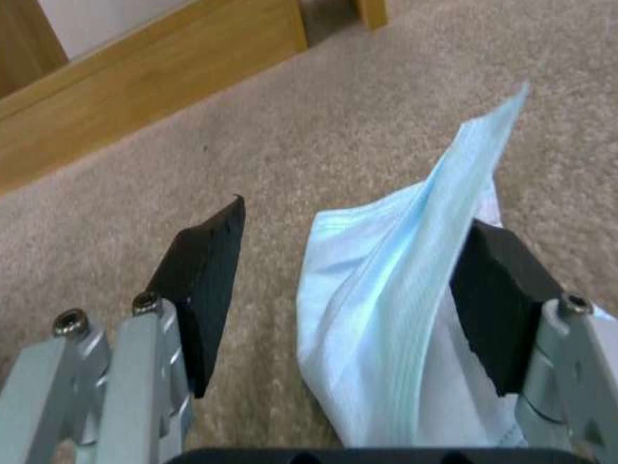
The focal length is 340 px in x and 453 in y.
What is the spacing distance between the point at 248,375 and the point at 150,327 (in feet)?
0.253

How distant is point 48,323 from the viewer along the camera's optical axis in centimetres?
22.9

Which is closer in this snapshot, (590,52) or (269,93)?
(590,52)

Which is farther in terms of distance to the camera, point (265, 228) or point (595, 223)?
point (265, 228)

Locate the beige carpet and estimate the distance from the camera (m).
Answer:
(365,112), 0.272 m

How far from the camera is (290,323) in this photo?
0.155 meters

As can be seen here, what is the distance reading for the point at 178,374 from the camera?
0.277 feet

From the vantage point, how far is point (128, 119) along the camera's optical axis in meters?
0.497

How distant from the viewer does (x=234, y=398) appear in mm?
140

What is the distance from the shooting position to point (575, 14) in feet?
0.844

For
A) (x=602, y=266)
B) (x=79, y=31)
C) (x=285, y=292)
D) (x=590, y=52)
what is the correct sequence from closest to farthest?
(x=602, y=266) → (x=285, y=292) → (x=590, y=52) → (x=79, y=31)

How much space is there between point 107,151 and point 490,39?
484 mm

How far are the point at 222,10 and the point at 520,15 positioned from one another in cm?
35.1

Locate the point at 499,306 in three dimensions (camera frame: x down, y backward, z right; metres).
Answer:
(0.016, -0.096, 0.054)

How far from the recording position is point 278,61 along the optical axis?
0.469 metres

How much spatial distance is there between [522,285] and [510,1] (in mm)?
323

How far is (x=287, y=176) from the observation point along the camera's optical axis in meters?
0.246

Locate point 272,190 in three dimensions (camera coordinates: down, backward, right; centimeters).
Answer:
(-2.2, -24.0, -2.6)
